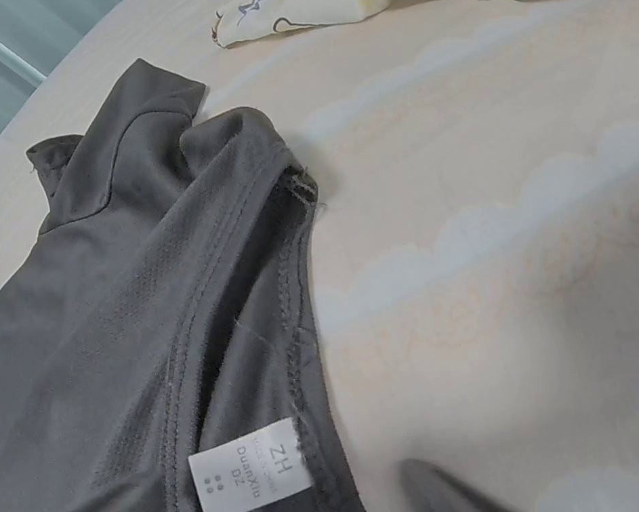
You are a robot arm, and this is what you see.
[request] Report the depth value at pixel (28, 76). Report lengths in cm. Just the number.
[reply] 106.5
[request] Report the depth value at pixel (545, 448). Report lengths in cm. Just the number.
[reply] 6.8
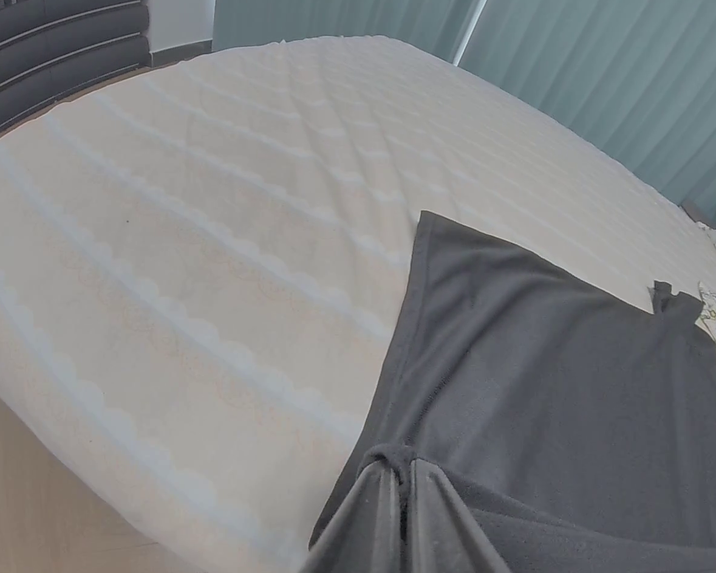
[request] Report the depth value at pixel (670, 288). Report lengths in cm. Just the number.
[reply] 37.1
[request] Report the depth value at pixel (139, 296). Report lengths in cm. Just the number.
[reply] 20.4
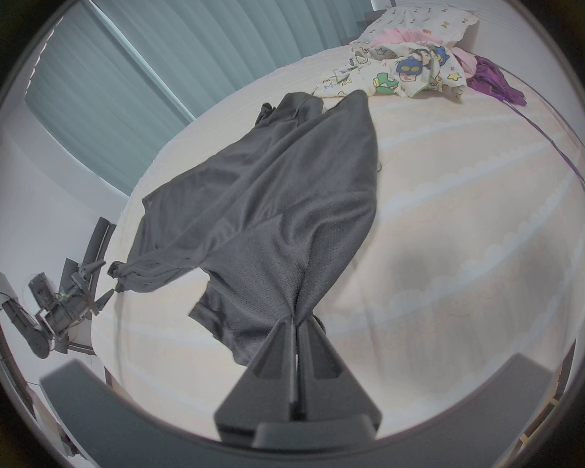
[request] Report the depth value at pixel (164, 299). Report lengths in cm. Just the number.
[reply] 17.9
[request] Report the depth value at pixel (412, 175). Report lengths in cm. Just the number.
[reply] 12.4
